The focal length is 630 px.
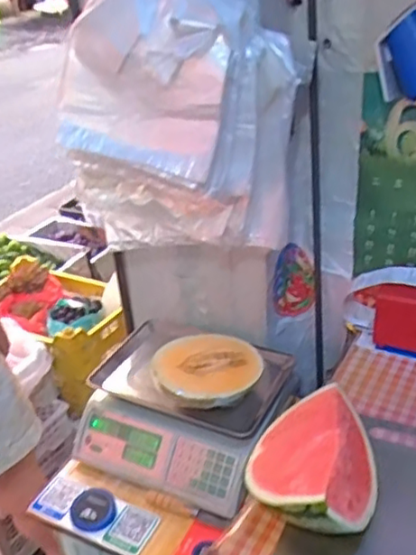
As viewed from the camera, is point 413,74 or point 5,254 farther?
point 5,254

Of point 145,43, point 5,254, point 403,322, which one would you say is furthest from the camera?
point 5,254

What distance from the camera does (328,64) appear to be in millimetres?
1109

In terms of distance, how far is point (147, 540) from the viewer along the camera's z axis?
0.992 metres

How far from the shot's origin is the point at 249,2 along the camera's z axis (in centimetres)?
97.8

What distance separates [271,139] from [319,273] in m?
0.329

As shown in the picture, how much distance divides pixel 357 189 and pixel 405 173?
0.101m

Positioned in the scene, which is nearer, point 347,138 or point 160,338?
point 347,138

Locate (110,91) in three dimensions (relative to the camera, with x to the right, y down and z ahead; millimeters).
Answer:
(-156, -293, 1014)

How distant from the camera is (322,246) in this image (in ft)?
4.101

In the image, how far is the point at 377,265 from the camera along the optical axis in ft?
3.944

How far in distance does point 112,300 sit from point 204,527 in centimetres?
84.8

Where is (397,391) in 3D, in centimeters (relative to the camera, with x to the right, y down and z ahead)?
(31.1, 18.8, 103.7)

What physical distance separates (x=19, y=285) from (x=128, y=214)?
781 millimetres

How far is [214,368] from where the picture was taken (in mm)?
1093

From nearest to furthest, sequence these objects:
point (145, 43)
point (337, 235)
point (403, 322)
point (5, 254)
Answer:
point (145, 43) → point (403, 322) → point (337, 235) → point (5, 254)

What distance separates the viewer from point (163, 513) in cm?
103.3

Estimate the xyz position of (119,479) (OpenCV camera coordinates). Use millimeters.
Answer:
(-158, 361, 1092)

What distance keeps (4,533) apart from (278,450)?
1054mm

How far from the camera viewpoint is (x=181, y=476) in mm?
1049

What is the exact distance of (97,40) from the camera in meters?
1.021

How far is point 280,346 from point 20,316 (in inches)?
29.12

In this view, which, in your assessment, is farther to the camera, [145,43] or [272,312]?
[272,312]
